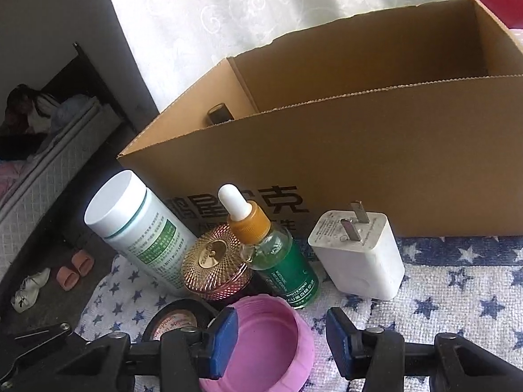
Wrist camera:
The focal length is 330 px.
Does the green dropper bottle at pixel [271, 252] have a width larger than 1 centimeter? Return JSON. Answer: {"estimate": true}
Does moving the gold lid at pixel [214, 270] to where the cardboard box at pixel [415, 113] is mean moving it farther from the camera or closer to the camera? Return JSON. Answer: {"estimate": "closer"}
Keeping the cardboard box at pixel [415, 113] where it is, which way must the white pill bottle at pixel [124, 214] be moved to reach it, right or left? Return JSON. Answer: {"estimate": "right"}
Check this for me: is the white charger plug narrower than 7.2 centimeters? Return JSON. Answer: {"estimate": true}
